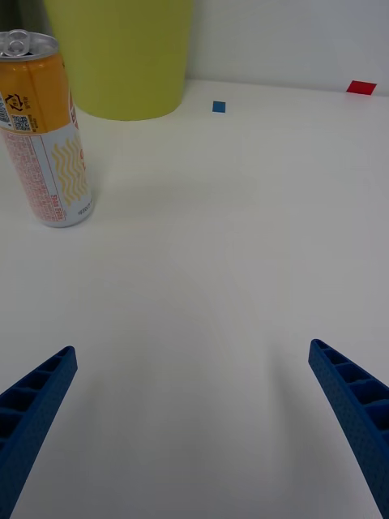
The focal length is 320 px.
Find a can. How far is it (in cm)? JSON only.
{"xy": [44, 135], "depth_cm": 21.0}
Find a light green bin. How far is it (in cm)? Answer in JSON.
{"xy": [121, 57], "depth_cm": 36.0}
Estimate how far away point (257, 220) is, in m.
0.301
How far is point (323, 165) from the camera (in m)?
0.378
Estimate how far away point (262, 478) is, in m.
0.164
